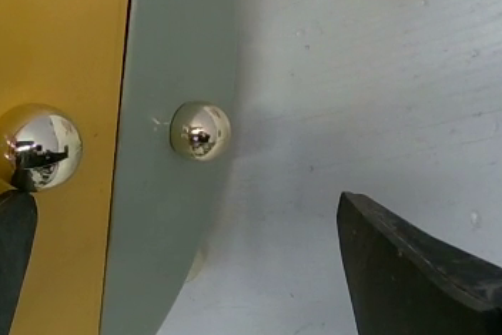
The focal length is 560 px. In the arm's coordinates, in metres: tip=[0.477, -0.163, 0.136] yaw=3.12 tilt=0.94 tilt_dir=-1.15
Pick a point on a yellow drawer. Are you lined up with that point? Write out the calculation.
Yellow drawer: pixel (2, 7)
Where the gripper would land, going straight down: (323, 165)
Offset right in the picture ≈ -0.029 m
Offset up in the picture ≈ 0.048 m
Picture right, in the arm's axes = (cos(yaw), sin(yaw)) = (cos(3.12), sin(3.12)) = (-1.000, 0.022)
Picture up, in the arm's axes = (-sin(yaw), cos(yaw)) = (-0.022, -1.000)
Move = offset right × picture right + offset up × picture up = -0.029 × (-1.000, 0.022) + 0.048 × (-0.022, -1.000) = (0.028, -0.049) m
New position = tip + move = (0.477, -0.163) + (0.028, -0.049) = (0.505, -0.212) m
Length of the move = √(0.028² + (-0.049)²) = 0.056 m
Lined up (within 0.02 m)? 0.056 ≥ 0.02, so no
